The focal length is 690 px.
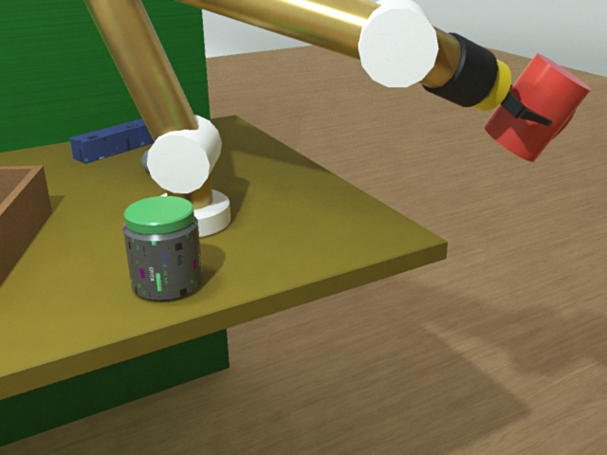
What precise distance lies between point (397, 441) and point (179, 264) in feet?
3.63

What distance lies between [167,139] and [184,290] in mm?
213

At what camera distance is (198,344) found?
1.91m

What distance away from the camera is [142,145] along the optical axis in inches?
51.72

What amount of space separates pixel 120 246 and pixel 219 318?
0.724ft

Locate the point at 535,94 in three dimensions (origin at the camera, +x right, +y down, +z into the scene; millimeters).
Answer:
(292, -168, 856)

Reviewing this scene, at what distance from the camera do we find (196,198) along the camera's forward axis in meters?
0.96

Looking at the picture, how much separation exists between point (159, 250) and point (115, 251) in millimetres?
177

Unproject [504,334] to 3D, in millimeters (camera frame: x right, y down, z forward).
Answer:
(622, 331, 2114)

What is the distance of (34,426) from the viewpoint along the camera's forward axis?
5.750 ft

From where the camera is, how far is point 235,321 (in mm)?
813

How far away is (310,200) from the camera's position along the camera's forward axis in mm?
1074

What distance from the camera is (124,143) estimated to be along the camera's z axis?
4.208 ft

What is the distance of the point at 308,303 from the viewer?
229.6cm

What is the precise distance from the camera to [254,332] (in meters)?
2.15

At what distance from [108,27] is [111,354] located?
1.318 ft

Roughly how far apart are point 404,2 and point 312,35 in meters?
0.11

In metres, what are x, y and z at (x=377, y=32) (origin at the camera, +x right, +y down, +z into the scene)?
(0.077, -0.203, 0.715)
